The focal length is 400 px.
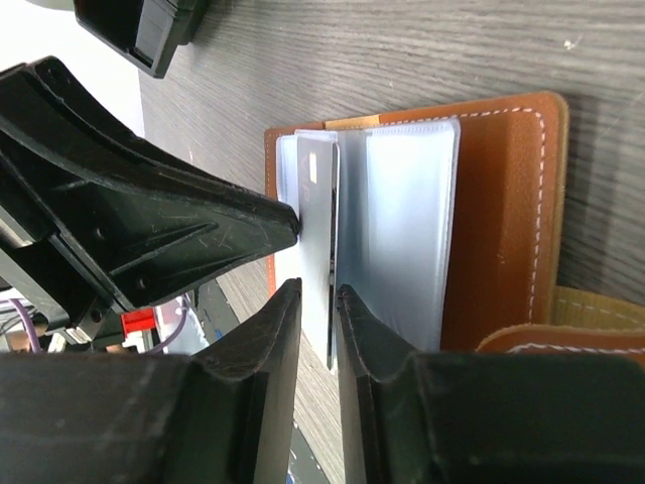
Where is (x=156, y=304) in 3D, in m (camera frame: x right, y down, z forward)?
(-0.076, 0.028, 0.179)

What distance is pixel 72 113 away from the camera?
0.149 meters

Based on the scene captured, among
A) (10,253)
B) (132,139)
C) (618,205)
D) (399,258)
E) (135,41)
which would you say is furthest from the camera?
(135,41)

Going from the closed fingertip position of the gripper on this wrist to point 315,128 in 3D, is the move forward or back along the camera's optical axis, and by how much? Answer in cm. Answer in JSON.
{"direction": "forward", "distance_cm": 2.0}

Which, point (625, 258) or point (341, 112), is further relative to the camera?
point (341, 112)

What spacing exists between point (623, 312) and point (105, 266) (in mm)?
172

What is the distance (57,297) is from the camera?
15.6 centimetres

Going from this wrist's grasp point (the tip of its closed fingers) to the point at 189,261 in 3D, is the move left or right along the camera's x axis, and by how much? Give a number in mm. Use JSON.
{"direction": "left", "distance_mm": 58}

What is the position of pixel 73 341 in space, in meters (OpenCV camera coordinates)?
(-0.102, 0.041, 0.159)

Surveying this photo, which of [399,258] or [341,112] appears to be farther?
[341,112]

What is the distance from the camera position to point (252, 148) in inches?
9.51

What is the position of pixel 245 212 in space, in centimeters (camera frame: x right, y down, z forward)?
(-3.3, -1.2, 16.5)

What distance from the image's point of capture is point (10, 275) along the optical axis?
14.5cm

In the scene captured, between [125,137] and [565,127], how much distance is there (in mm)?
157

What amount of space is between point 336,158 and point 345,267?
0.041 m

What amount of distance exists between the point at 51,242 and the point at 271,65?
0.129 m

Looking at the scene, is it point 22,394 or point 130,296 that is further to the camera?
point 130,296

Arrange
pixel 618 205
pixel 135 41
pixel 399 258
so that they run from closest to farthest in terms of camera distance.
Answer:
1. pixel 618 205
2. pixel 399 258
3. pixel 135 41

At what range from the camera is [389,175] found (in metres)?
0.109

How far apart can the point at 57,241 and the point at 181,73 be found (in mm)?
264

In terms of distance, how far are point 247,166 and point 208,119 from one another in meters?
0.089

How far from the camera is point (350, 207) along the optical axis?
0.137 meters

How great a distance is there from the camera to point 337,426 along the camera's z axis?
0.204 m

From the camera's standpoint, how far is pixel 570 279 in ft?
0.286

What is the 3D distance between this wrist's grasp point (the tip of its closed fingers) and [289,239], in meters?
0.033

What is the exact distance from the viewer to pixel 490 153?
89 millimetres

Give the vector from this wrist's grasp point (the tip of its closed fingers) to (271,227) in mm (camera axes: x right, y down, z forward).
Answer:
(-20, -24, 20)
